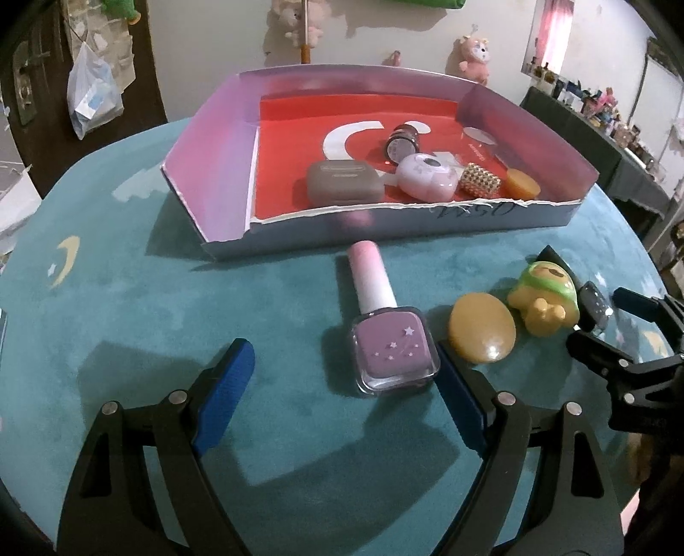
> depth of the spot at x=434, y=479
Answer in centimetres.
8.3 cm
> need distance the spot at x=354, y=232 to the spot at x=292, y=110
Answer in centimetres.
21.0 cm
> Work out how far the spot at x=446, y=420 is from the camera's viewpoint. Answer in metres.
0.100 m
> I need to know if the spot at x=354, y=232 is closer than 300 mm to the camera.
yes
